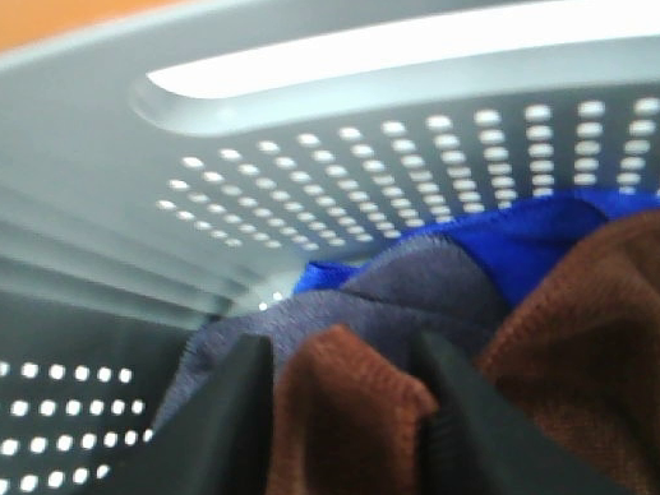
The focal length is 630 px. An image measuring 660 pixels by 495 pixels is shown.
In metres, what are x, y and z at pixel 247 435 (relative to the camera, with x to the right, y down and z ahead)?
(-0.014, 0.031, 0.105)

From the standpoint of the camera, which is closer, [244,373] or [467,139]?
[244,373]

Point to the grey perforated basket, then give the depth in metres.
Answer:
(442, 101), 0.131 metres

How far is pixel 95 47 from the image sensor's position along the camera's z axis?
11.2 cm

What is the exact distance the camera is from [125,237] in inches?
7.66

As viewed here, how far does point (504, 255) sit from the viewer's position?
0.19m

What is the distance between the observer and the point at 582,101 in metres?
0.12

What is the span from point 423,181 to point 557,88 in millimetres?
55

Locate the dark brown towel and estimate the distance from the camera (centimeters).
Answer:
(595, 345), 13.8 centimeters

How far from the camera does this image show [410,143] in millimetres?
149

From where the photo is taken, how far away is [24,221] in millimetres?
166

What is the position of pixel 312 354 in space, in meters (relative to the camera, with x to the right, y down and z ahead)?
(-0.004, 0.021, 0.128)

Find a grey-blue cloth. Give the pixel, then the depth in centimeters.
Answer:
(404, 294), 19.6 centimeters

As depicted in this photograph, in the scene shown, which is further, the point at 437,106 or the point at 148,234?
the point at 148,234

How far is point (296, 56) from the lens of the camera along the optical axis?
0.418 feet

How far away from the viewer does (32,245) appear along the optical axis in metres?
0.17

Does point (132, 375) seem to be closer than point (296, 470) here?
No

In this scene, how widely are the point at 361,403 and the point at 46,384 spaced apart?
0.12m

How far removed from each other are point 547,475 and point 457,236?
5.15 inches

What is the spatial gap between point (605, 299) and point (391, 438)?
2.25 inches
